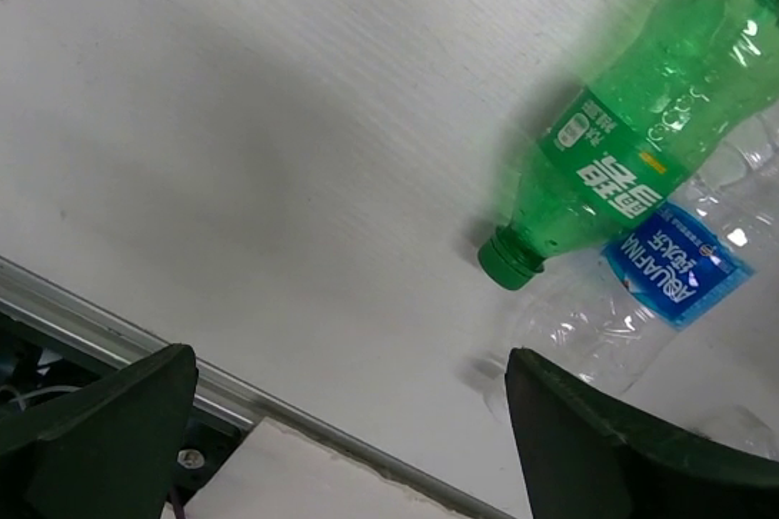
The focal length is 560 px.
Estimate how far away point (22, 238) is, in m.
0.31
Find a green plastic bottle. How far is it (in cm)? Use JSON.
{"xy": [719, 47], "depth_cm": 20.7}
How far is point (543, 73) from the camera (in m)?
0.26
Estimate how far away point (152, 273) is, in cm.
32.2
